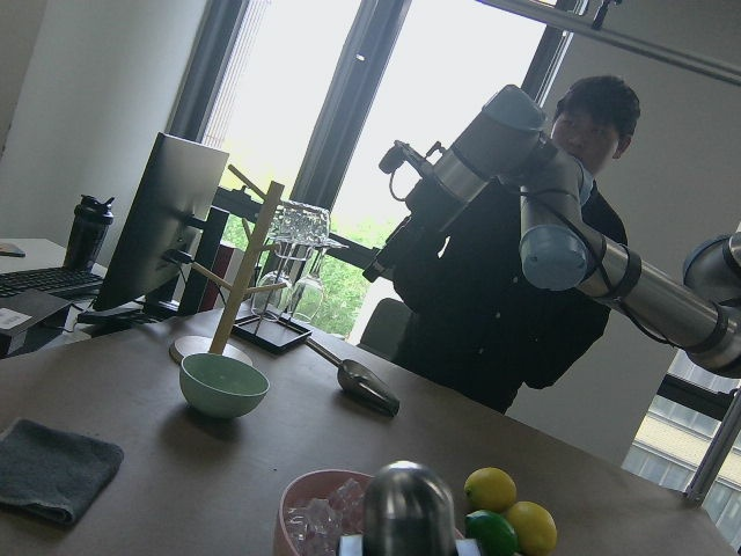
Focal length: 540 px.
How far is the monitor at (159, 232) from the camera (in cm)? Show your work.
True size ~ 32.2 cm
Edges: (134, 301), (194, 143)
Apparent size = sqrt((194 - 134)**2 + (301 - 143)**2) = 169 px
Distance from the camera = focal length * true size / apparent size = 540 * 32.2 / 169 = 102.9 cm
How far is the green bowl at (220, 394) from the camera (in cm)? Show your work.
True size ~ 11.9 cm
Edges: (180, 374), (262, 399)
Apparent size = sqrt((262 - 180)**2 + (399 - 374)**2) = 86 px
Distance from the camera = focal length * true size / apparent size = 540 * 11.9 / 86 = 74.7 cm
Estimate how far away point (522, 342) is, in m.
1.352
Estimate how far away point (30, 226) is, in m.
2.201
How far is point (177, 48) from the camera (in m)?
2.712
